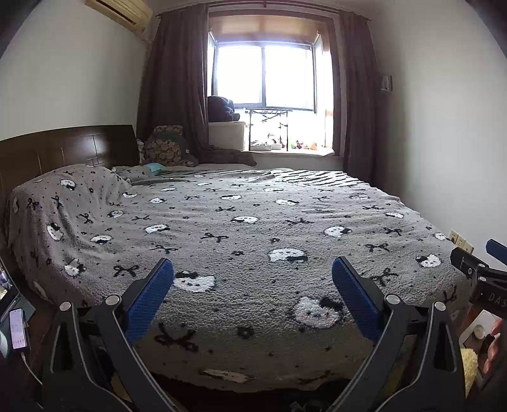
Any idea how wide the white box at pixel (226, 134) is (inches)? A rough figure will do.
14 in
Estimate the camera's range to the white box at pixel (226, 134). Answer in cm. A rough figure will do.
188 cm
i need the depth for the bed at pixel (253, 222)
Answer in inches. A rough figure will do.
26 in
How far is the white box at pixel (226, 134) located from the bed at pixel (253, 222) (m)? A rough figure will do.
1.46 m
